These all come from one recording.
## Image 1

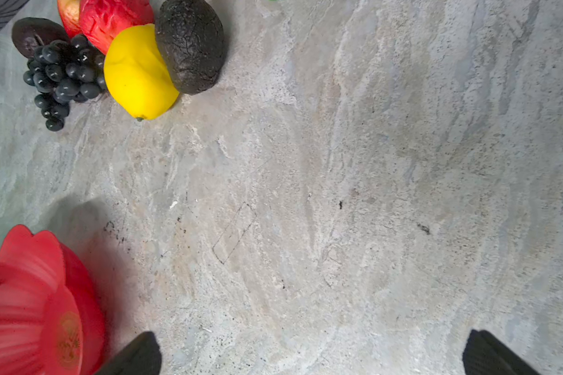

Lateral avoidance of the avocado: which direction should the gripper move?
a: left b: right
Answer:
b
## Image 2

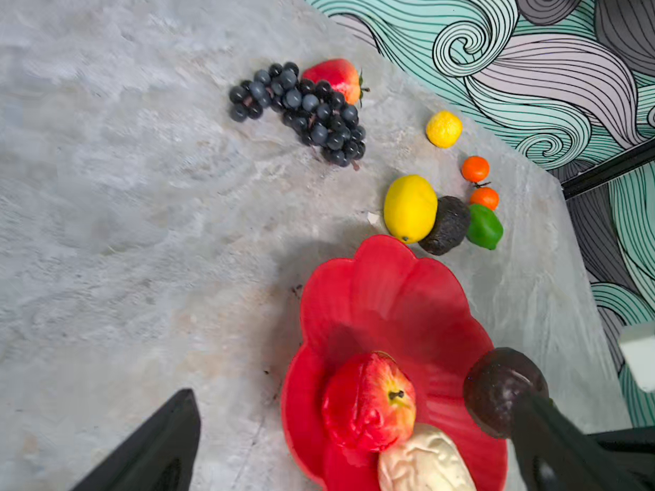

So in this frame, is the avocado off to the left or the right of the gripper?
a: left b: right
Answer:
b
